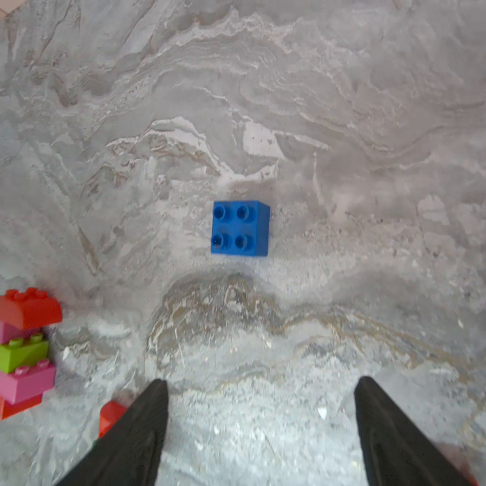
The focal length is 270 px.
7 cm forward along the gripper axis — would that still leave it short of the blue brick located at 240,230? Yes.
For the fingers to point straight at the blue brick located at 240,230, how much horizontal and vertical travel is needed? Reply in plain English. I'd say 1.6 cm left and 1.8 cm up.
